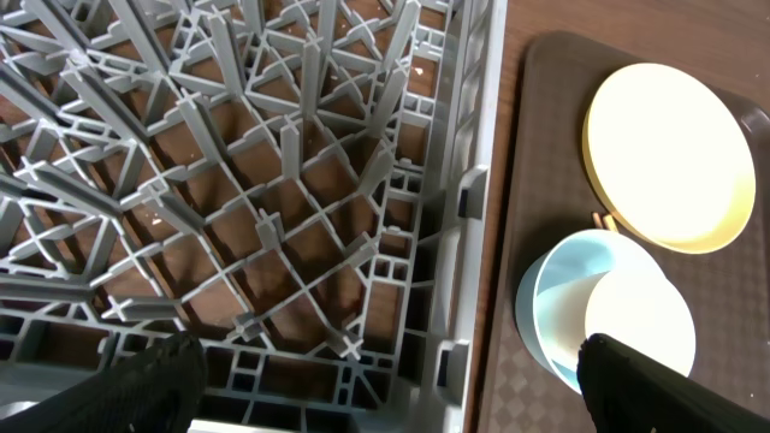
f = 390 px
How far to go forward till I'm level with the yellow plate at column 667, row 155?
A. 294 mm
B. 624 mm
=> A.
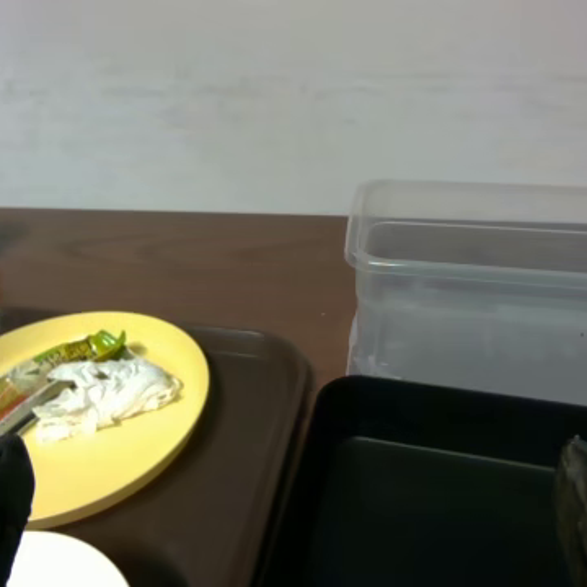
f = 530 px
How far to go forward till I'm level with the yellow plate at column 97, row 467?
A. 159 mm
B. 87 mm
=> A.
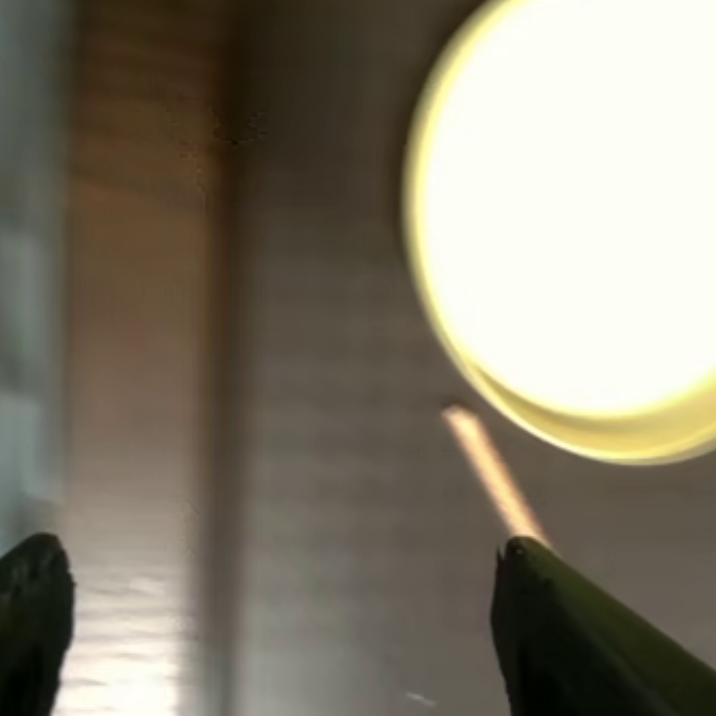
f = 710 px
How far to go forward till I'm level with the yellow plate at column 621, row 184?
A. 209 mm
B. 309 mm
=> A.
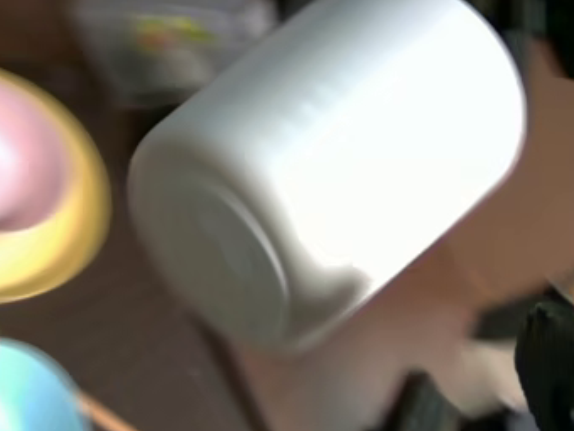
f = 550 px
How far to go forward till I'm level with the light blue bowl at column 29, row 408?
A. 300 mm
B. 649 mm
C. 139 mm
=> C.
